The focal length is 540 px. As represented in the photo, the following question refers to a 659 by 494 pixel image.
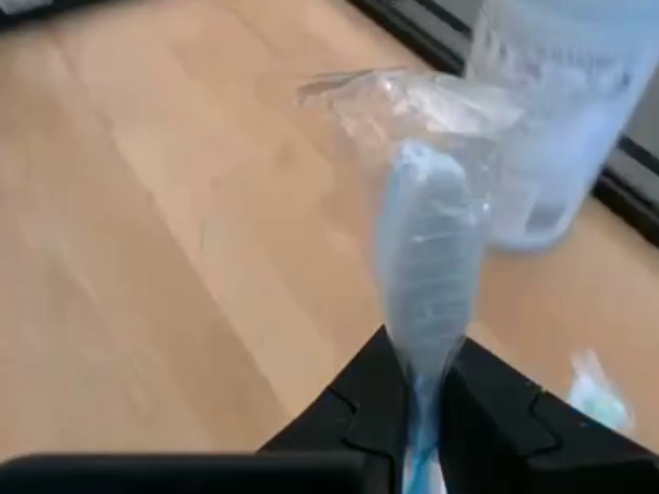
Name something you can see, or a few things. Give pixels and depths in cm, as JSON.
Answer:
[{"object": "wrapped toothbrush", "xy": [421, 266], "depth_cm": 8.5}]

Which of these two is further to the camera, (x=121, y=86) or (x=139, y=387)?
(x=121, y=86)

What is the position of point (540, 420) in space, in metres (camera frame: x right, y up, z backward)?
(0.026, -0.021, -0.063)

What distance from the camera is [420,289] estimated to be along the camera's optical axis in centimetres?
8.6

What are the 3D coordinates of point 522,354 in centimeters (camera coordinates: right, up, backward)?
(12.8, -7.1, -34.3)

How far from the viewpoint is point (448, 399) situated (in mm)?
83

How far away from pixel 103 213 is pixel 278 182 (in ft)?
0.453

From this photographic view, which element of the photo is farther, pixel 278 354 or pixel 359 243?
pixel 359 243

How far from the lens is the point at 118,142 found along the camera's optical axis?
18.69 inches

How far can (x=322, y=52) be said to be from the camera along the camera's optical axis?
21.86 inches

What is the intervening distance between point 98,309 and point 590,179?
13.50 inches

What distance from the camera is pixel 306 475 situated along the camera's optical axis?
0.113 ft

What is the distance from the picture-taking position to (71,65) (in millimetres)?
545

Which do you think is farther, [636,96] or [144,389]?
[144,389]

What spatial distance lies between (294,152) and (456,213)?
1.292 feet

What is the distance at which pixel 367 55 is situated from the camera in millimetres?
553

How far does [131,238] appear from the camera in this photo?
1.347 feet

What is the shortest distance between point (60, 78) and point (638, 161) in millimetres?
1706
